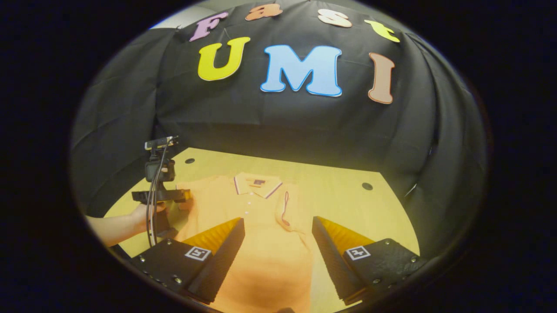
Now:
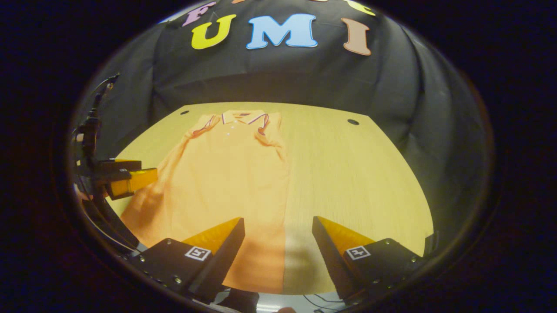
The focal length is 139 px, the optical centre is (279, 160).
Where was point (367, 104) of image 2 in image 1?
[380, 162]
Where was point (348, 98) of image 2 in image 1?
[364, 156]
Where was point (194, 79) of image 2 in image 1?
[201, 119]
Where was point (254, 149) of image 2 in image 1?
[277, 237]
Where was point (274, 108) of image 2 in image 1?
[289, 172]
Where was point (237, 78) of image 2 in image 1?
[249, 127]
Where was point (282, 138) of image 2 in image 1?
[303, 223]
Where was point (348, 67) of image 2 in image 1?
[368, 122]
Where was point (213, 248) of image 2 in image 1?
on the gripper
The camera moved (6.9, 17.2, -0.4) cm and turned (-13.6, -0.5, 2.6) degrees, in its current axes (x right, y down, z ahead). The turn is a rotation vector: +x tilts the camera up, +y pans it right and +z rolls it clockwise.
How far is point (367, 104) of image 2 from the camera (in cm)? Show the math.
Same point in image 1: (380, 162)
Lens distortion: too large to triangulate
Depth by eye ~ 56.2 cm
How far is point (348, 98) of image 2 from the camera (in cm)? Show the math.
Same point in image 1: (364, 156)
Lens distortion: too large to triangulate
Depth by eye ~ 56.7 cm
